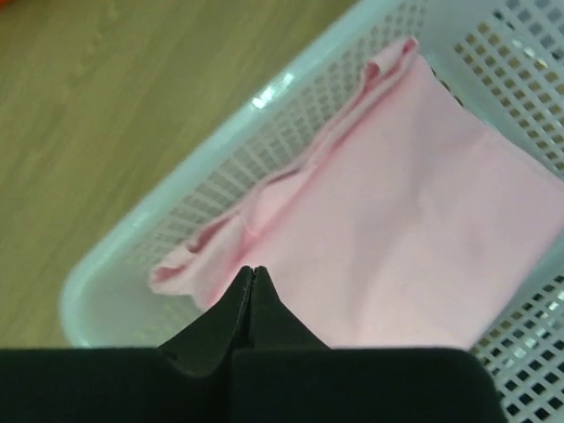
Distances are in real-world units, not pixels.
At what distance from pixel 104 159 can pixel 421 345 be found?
11.22 inches

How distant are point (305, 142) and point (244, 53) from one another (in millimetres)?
96

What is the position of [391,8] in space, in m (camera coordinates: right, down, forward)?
(0.061, -0.114, 0.241)

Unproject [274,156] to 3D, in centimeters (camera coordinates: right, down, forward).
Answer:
(-0.5, -3.7, 28.6)

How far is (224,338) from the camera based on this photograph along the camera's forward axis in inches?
3.38

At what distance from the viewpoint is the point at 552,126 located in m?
0.309

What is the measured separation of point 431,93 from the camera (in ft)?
1.024

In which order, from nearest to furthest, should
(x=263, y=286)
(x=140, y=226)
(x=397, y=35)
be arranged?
1. (x=263, y=286)
2. (x=140, y=226)
3. (x=397, y=35)

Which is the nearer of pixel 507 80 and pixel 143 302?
pixel 143 302

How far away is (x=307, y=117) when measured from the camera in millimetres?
276

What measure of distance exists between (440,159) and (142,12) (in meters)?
0.258

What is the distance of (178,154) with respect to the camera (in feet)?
1.117

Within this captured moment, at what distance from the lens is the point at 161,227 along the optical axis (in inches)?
9.81

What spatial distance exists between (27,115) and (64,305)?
0.612 feet

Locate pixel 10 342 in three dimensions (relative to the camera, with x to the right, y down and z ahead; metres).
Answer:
(-0.229, 0.111, 0.346)

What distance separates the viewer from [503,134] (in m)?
0.333

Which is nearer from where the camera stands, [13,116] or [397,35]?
[397,35]

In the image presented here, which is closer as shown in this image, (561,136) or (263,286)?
(263,286)

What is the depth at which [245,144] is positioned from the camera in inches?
9.57

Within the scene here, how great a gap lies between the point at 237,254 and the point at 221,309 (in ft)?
0.642

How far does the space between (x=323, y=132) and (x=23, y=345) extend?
11.91 inches

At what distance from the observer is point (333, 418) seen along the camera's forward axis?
3.1 cm

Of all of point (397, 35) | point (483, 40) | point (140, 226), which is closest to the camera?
point (140, 226)
